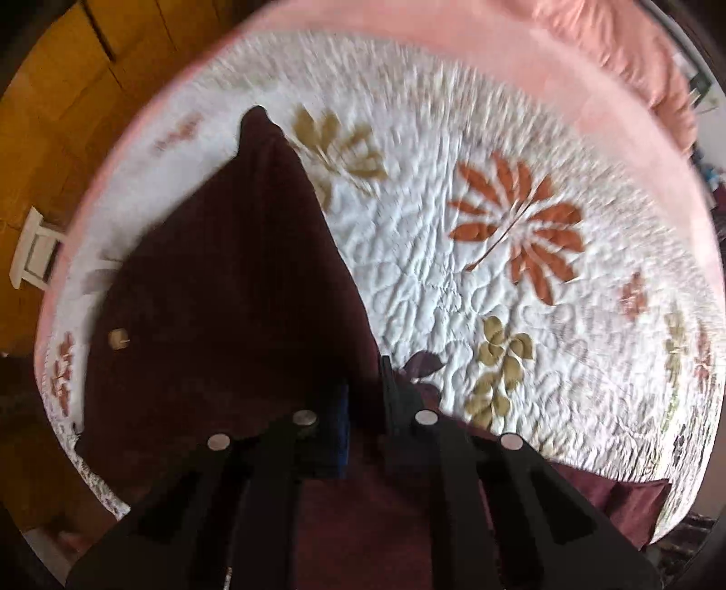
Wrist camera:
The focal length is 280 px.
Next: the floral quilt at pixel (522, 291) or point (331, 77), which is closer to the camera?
The floral quilt at pixel (522, 291), I think.
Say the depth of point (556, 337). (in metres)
I'd say 0.212 m.
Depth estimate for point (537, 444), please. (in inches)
It's roughly 7.6 in from the lens.
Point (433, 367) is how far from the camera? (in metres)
The depth is 0.201 m.
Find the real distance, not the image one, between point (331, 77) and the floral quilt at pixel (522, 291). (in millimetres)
Around 312 mm.
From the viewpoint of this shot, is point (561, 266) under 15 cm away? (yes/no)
No.
